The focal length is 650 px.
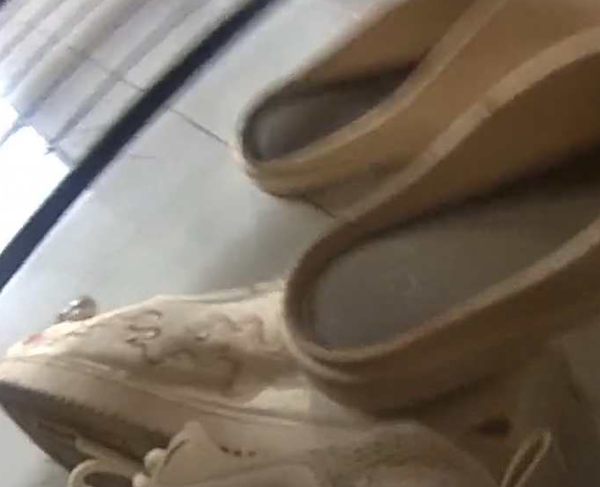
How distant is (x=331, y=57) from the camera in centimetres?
32.0

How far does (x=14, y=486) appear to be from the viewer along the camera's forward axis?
0.938ft

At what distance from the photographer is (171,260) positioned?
1.051ft

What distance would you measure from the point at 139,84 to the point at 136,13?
0.309 feet

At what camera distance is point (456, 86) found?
0.864 feet

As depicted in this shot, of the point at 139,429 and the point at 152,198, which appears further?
the point at 152,198

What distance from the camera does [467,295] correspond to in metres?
0.17

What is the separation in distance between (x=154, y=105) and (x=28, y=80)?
0.23 metres

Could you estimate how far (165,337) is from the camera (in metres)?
0.21

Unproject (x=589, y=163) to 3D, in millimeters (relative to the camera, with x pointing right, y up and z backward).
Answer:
(85, 26, -179)

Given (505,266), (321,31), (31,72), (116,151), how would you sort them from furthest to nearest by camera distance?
1. (31,72)
2. (321,31)
3. (116,151)
4. (505,266)

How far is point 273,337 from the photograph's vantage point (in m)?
0.20

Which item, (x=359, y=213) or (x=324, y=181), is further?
(x=324, y=181)

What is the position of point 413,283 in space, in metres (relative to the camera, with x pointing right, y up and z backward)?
(0.031, -0.011, -0.176)

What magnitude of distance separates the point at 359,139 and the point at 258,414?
0.459ft

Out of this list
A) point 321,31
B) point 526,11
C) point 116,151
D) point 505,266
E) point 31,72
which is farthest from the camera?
point 31,72

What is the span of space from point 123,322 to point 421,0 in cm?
19.9

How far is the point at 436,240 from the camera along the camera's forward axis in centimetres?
18.5

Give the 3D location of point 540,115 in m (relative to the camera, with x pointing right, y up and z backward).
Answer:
(0.070, 0.040, -0.180)

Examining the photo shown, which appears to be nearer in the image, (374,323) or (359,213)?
(374,323)

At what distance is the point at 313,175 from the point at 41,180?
0.20m

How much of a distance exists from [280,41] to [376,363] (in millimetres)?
272

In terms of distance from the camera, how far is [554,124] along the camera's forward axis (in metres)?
0.18
